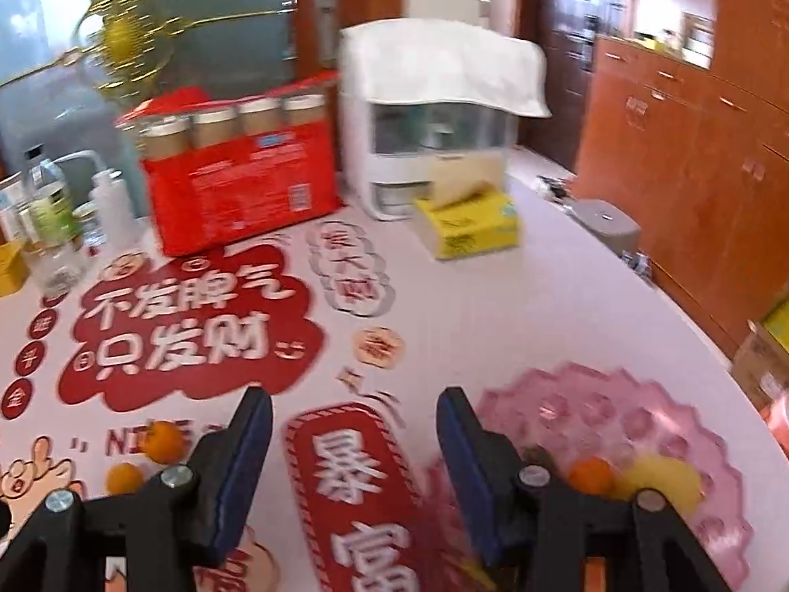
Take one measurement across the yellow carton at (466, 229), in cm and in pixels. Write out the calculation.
Physical size: about 7.5 cm
Endpoints: (462, 201), (470, 255)
Size in pixels = sqrt((470 - 462)^2 + (255 - 201)^2) = 55 px
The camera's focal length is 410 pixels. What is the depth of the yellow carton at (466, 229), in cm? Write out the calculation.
Distance from the camera = focal length * physical size / size in pixels = 410 * 7.5 / 55 = 55.9 cm
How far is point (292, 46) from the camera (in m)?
0.610
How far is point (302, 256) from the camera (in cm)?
56.2
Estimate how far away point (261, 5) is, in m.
0.558
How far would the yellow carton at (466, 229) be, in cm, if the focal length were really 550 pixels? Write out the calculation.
Distance from the camera = focal length * physical size / size in pixels = 550 * 7.5 / 55 = 75.0 cm
